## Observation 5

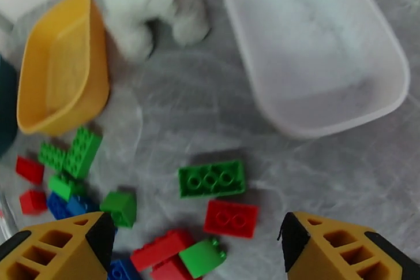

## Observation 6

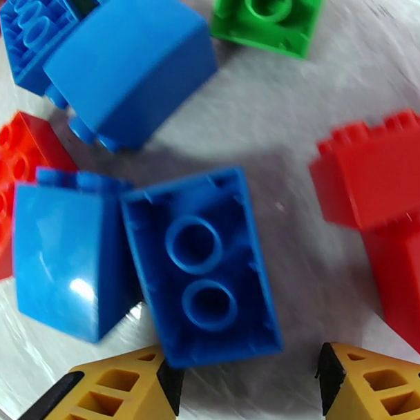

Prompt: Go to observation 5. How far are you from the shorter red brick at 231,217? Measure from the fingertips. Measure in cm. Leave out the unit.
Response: 13.5

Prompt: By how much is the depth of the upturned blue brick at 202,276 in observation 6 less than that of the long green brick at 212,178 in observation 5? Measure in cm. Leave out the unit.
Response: 15.8

